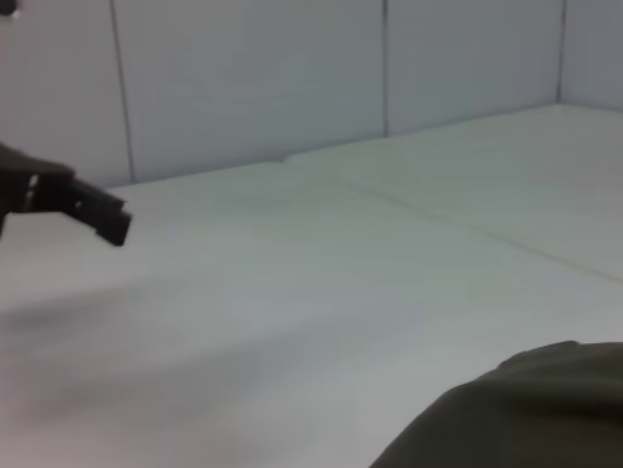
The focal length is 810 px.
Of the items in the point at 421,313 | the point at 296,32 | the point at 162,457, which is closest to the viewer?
the point at 162,457

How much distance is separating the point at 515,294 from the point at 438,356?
118 millimetres

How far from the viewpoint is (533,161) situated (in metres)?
1.012

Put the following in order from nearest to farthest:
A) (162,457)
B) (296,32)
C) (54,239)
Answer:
(162,457), (54,239), (296,32)

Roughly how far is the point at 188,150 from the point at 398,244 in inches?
14.53

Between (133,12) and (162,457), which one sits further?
(133,12)

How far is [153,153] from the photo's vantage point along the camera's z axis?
99.3 centimetres

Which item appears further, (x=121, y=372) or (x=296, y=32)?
(x=296, y=32)

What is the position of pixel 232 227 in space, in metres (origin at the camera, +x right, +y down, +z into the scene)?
(-0.081, -0.007, 0.839)

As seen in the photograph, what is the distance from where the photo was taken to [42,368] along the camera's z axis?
1.856ft

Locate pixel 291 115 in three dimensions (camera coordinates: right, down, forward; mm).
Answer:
(-27, -158, 1080)

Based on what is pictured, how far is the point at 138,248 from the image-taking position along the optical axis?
0.786m

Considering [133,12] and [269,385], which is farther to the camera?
[133,12]

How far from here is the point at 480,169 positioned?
99.9 centimetres

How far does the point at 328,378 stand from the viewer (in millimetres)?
530

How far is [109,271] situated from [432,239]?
0.296m

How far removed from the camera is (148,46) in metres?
0.950

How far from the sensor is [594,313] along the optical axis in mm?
595

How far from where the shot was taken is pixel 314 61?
3.528 ft

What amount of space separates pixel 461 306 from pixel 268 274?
0.178m

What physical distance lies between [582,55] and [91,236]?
82.8 centimetres

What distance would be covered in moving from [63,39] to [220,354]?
48.4 cm

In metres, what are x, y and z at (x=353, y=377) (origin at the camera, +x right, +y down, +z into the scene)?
(0.027, 0.093, 0.530)
